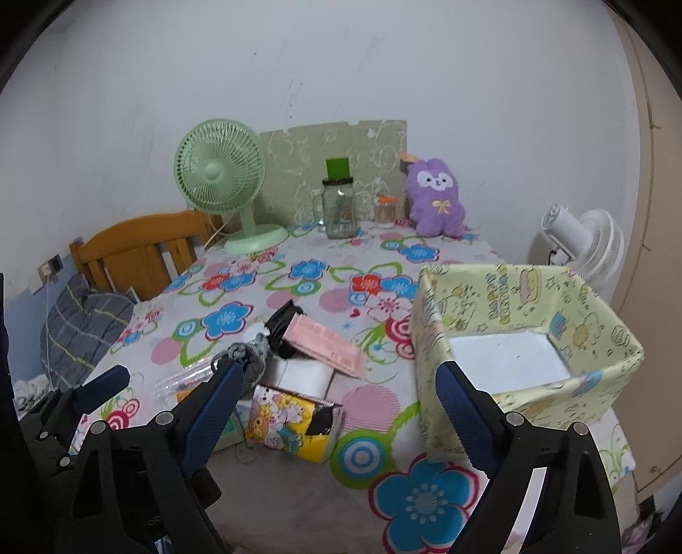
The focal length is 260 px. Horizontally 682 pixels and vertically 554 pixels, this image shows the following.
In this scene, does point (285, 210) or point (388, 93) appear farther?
point (285, 210)

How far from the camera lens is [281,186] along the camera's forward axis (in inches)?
27.06

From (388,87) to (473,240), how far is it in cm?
45.1

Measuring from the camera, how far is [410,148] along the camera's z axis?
1.986ft

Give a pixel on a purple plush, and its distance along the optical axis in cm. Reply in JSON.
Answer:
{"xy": [435, 205], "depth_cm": 55.1}

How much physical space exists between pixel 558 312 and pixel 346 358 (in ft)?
0.842

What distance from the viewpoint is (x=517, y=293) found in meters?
0.237

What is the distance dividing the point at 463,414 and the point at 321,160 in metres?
0.695

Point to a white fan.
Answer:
[584, 239]

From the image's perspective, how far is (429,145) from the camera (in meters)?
0.594

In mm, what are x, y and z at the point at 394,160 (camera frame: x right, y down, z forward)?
(148, -353, 627)

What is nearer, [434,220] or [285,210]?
[434,220]

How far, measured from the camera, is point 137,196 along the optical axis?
69.2 centimetres

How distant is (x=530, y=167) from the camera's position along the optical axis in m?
0.572

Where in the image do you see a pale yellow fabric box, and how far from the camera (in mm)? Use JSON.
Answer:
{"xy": [524, 341], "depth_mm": 252}

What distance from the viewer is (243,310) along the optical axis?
1.279 ft

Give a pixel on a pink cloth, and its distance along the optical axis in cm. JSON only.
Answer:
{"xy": [326, 347], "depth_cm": 25.5}

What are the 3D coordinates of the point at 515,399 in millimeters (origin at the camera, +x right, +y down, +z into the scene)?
(95, 57, 109)

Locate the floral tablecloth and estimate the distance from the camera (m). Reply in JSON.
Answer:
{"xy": [299, 273], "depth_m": 0.478}

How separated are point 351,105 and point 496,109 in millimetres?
414

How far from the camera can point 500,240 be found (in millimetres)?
710

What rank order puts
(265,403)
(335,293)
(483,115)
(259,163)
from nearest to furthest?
(265,403)
(335,293)
(259,163)
(483,115)
